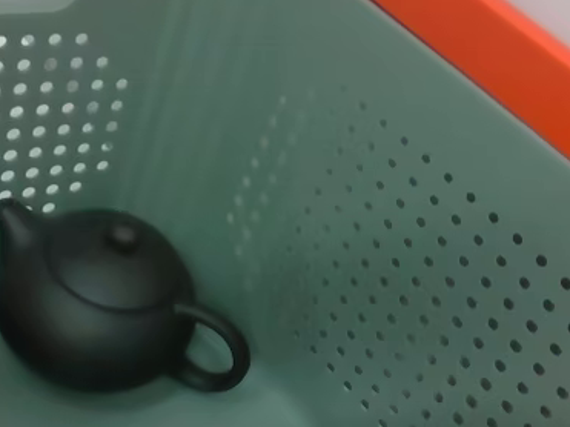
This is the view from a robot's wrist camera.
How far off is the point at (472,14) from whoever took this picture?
approximately 0.293 m
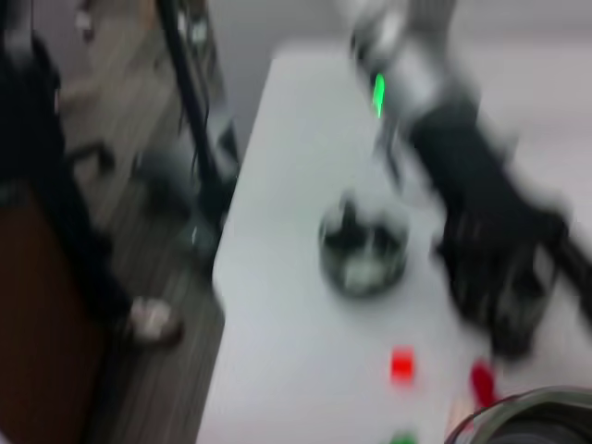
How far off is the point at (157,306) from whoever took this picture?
approximately 1.432 m
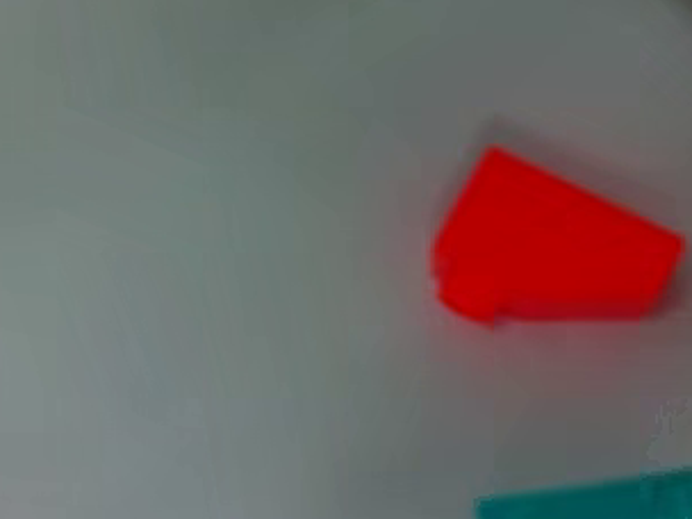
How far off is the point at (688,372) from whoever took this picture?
approximately 0.211 m
